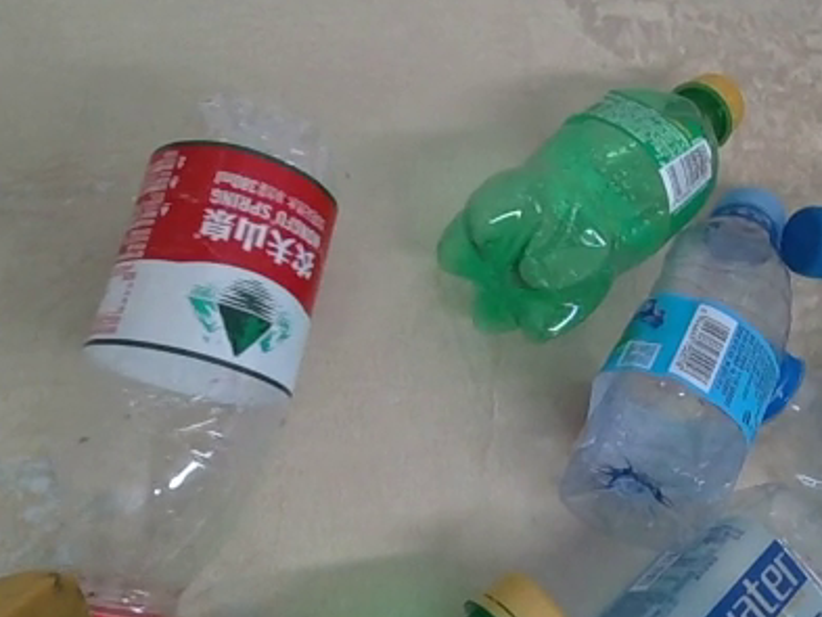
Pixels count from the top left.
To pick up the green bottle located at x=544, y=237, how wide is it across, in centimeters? 5.5 cm
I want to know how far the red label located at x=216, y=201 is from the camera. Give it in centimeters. 23.3 cm
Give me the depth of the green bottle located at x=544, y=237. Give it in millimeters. 271 mm
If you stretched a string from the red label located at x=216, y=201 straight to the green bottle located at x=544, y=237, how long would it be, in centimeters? 10.4 cm
